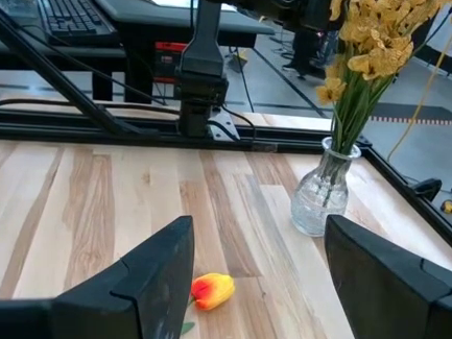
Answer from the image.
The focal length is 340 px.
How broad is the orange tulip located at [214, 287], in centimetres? 3.1 centimetres.
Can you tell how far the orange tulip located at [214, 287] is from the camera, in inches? 13.8 inches.
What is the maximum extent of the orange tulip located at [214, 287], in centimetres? 4.5 centimetres.
